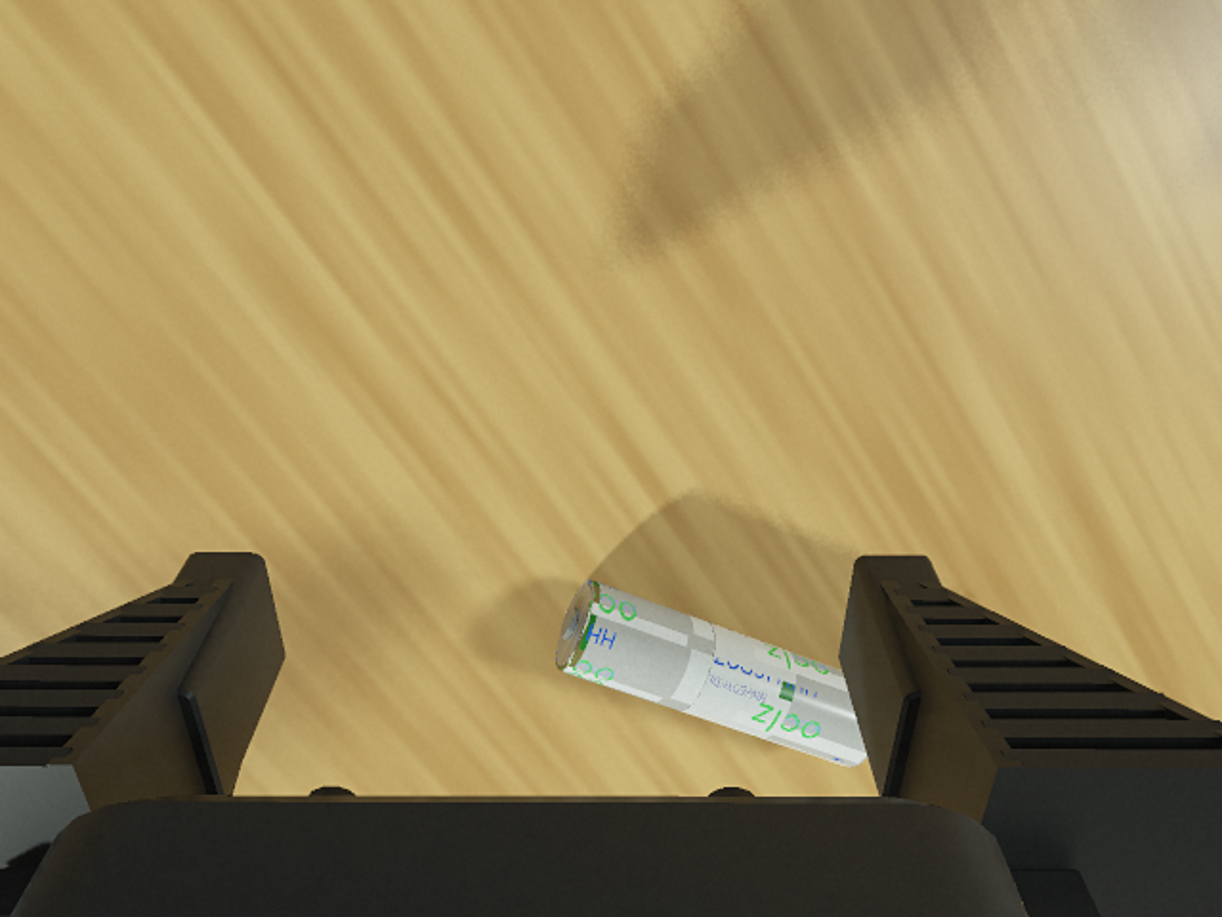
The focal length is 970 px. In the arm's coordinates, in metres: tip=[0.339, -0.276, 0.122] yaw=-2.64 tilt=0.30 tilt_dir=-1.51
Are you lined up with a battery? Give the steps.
Battery: pixel (709, 673)
Going straight down, the gripper lands at: (537, 493)
Gap right in the picture: about 0.031 m
Gap up in the picture: about -0.032 m
Picture right, in the arm's axes = (cos(yaw), sin(yaw)) = (cos(-2.64), sin(-2.64)) = (-0.877, -0.481)
Picture up, in the arm's axes = (-sin(yaw), cos(yaw)) = (0.481, -0.877)
Move = gap right * picture right + gap up * picture up = 0.031 * (-0.877, -0.481) + (-0.032) * (0.481, -0.877) = (-0.043, 0.013) m
New position = tip + move = (0.339, -0.276) + (-0.043, 0.013) = (0.296, -0.263) m
Length of the move = sqrt((-0.043)^2 + 0.013^2) = 0.045 m
Lined up (within 0.02 m)? 0.045 >= 0.02, so no
